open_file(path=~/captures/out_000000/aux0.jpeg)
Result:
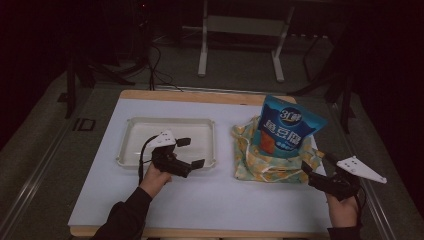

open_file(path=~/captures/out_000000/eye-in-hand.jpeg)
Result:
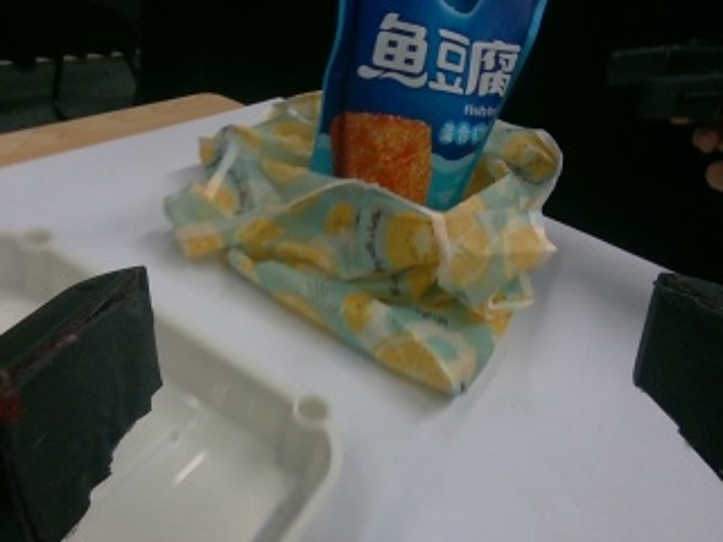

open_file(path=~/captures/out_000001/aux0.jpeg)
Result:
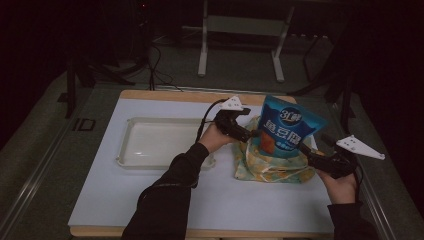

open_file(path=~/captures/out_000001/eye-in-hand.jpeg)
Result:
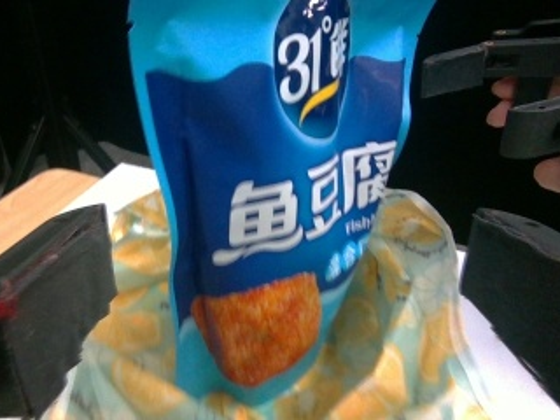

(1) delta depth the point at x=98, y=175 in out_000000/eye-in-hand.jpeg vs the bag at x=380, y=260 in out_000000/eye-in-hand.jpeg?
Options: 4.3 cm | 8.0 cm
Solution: 8.0 cm
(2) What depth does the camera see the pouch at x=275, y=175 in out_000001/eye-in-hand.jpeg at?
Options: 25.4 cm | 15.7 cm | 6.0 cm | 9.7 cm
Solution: 15.7 cm
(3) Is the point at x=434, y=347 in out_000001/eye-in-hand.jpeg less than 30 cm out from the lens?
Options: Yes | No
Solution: Yes
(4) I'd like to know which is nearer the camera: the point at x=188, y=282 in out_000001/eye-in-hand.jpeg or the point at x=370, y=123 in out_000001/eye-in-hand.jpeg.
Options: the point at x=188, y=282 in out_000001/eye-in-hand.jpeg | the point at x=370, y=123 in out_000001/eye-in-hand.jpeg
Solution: the point at x=188, y=282 in out_000001/eye-in-hand.jpeg
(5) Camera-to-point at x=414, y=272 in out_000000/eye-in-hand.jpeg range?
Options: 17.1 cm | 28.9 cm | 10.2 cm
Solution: 28.9 cm
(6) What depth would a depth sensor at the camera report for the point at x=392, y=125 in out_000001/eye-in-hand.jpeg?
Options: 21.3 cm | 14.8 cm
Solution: 21.3 cm
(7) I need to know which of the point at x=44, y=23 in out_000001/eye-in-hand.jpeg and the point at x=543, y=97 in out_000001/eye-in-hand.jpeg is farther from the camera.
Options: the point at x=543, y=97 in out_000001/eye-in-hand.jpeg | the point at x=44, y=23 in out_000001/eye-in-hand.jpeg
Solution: the point at x=44, y=23 in out_000001/eye-in-hand.jpeg
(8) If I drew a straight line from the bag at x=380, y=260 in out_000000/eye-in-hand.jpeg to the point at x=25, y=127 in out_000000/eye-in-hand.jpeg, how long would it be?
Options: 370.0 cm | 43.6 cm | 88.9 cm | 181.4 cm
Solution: 181.4 cm
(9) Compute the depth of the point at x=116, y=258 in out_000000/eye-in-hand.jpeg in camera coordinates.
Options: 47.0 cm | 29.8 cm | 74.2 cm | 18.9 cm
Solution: 29.8 cm
